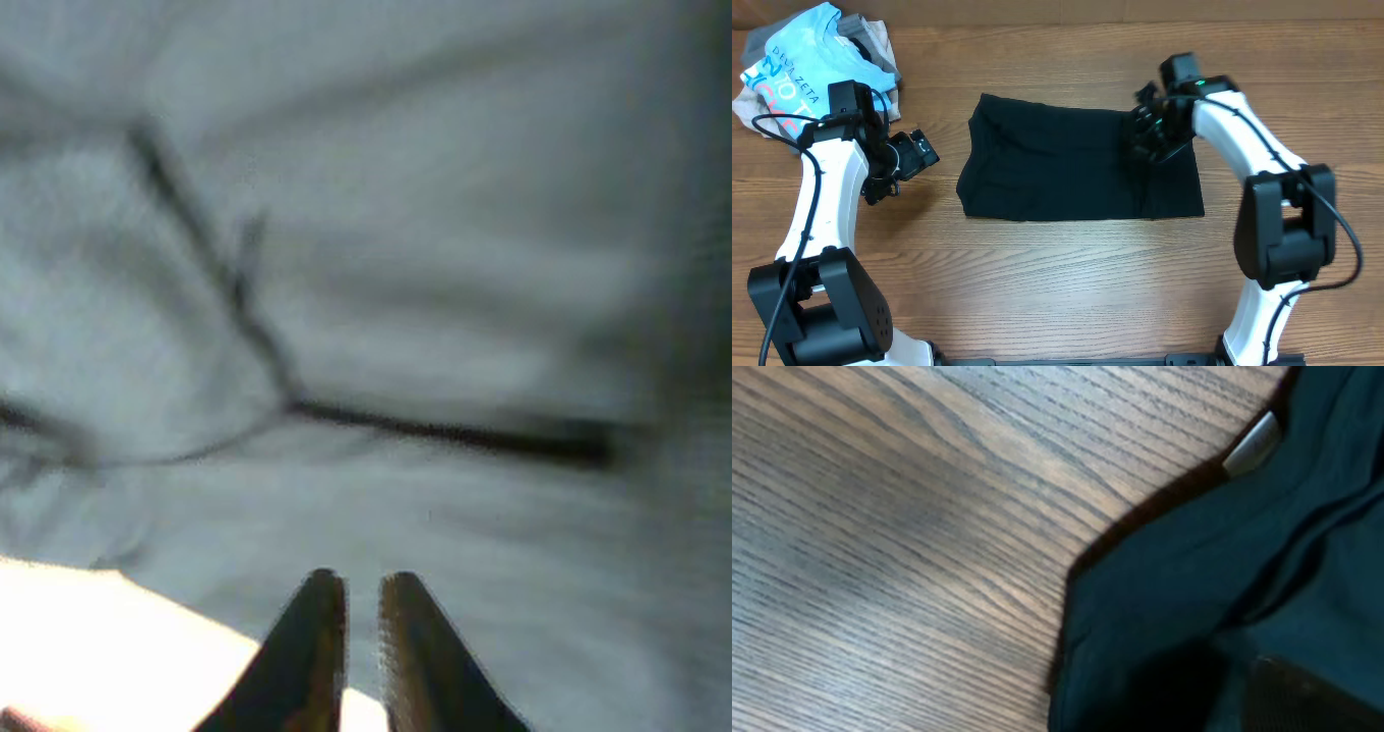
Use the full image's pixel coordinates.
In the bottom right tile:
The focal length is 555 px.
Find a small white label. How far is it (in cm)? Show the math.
Pixel: (1253, 443)
Edge pixels: (1229, 476), (1277, 421)
Apparent size = √((1277 − 1229)² + (476 − 421)²) = 73 px
Physical size ≈ 2.6 cm
Distance = focal length × physical size ÷ apparent size = 555 × 2.6 ÷ 73 = 19.8 cm
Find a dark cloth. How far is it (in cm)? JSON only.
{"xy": [1357, 511], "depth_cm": 21.7}
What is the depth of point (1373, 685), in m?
0.244
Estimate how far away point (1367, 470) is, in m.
0.213
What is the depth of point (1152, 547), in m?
0.207
